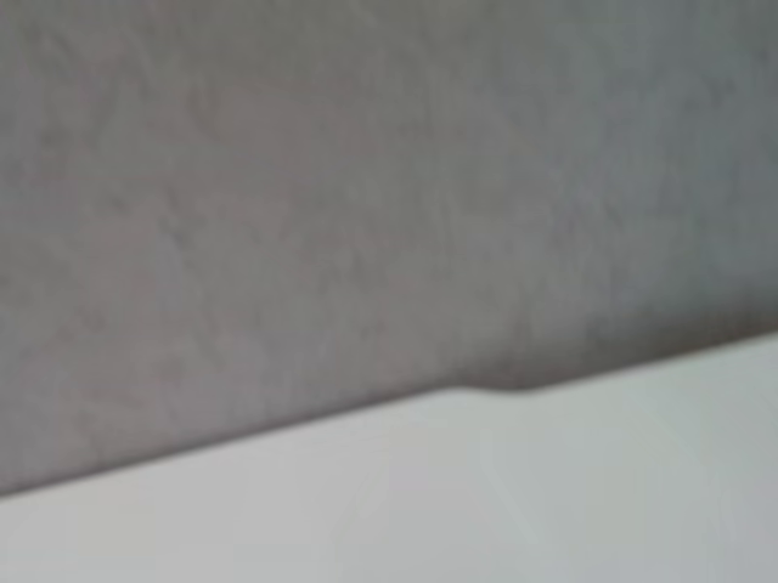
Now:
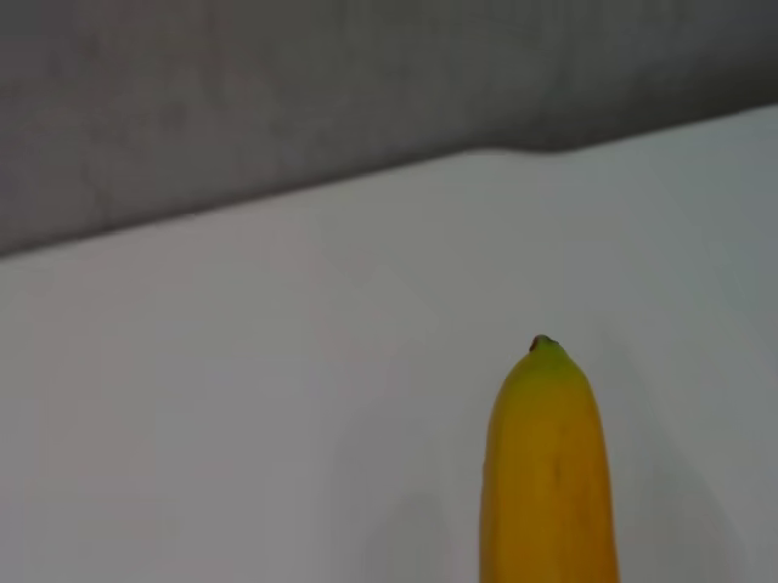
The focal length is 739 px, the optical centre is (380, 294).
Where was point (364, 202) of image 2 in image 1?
[339, 427]
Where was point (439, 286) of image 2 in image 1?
[411, 515]
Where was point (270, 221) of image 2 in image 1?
[248, 448]
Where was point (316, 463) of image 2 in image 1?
out of view
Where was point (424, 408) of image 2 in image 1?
out of view
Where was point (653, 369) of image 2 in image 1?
out of view
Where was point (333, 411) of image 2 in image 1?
out of view
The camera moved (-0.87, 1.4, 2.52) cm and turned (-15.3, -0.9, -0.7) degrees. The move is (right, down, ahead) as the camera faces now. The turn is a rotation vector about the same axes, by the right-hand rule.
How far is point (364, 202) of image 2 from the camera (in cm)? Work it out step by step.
Match in image 1: (339, 427)
Lens distortion: small
Corrected for the turn = (339, 427) rotated by (15.3, 0.9, 0.7) degrees = (351, 228)
Disparity in y = 228 - 202 = 26 px
Pixels from centre = 228 - 294 = -66 px
Depth = (focal length * move down - pixels from centre * move ahead) / disparity = (739 * 1.4 - (-66) * 2.52) / 26 = (1034.6 - (-166.32)) / 26 = 1200.92 / 26 = 46.2 cm
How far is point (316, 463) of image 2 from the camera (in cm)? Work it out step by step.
Match in image 1: out of view, so can't triangulate
Depth ~ 32.5 cm
